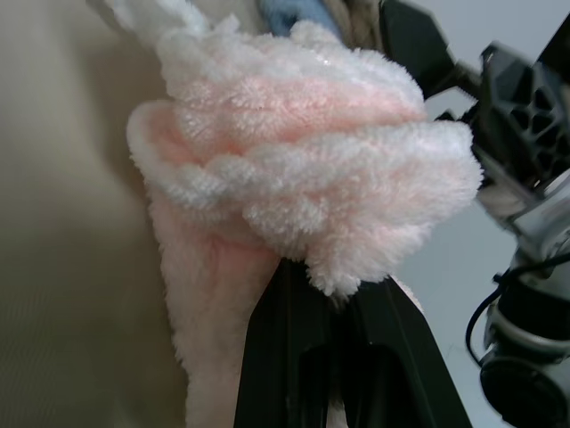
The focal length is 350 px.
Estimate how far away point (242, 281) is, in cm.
8.0
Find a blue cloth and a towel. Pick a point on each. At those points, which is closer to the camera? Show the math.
Blue cloth: pixel (281, 13), depth: about 22.8 cm
Towel: pixel (294, 147), depth: about 6.4 cm
Depths: 6.4 < 22.8
Answer: towel
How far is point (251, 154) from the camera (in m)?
0.07
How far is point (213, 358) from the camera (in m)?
0.09
